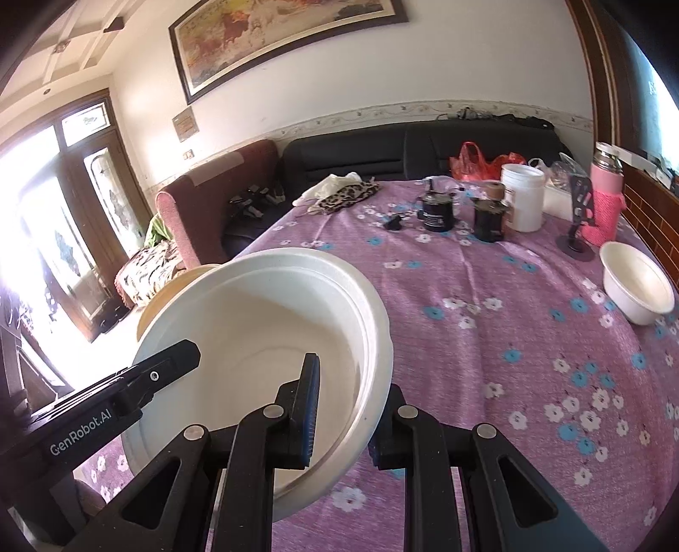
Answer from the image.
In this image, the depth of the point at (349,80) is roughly one hundred twenty-nine centimetres.
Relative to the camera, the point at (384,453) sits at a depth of seven centimetres.
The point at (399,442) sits seven centimetres from the camera.
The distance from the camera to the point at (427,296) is thirty-one centimetres.
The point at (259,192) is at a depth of one hundred forty-seven centimetres.
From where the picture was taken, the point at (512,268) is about thirty centimetres away.
